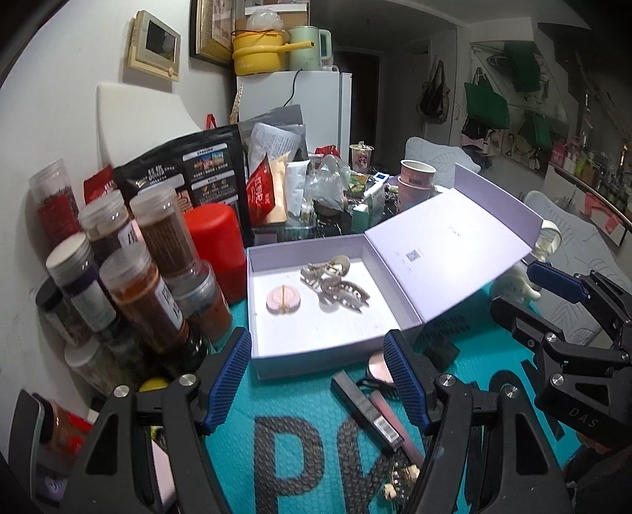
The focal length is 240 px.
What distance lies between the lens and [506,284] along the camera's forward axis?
0.325 meters

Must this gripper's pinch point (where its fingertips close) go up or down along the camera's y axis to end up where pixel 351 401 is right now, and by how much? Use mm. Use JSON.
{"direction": "down", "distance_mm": 119}

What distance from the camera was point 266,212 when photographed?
471 millimetres

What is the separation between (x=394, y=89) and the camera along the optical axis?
255.9 cm

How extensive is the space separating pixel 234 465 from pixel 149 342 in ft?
0.557

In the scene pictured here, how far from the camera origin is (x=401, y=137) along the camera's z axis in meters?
2.725

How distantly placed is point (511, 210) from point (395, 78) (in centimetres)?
337.5

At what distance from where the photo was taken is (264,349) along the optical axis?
32.4cm

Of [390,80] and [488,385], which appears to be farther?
[390,80]

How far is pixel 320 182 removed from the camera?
51.3cm

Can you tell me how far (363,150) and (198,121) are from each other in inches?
23.92

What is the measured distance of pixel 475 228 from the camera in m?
0.340

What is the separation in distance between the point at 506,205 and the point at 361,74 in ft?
12.533

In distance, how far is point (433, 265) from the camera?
335 millimetres

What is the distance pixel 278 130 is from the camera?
1.823 feet

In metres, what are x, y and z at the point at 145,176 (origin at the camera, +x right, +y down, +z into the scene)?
(-0.273, -0.148, 0.304)

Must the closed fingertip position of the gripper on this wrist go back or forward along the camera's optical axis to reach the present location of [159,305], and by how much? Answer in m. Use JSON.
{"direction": "forward", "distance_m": 0.074}

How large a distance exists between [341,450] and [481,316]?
332 millimetres

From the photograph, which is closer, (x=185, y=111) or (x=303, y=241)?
(x=303, y=241)

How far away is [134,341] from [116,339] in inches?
0.90

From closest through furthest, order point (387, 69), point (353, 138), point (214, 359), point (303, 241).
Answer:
point (214, 359) < point (303, 241) < point (387, 69) < point (353, 138)

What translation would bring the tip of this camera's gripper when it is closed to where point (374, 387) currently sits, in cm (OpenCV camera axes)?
(7.4, 11.4, 13.7)

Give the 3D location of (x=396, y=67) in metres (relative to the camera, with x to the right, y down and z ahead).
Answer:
(1.121, -2.717, 2.315)

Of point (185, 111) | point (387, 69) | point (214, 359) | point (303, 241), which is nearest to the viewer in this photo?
point (214, 359)

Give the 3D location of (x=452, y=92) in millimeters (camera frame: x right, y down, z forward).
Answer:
(1178, -1488, 1404)

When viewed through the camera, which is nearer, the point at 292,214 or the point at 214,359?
the point at 214,359

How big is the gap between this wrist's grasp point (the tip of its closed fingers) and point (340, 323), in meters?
0.240
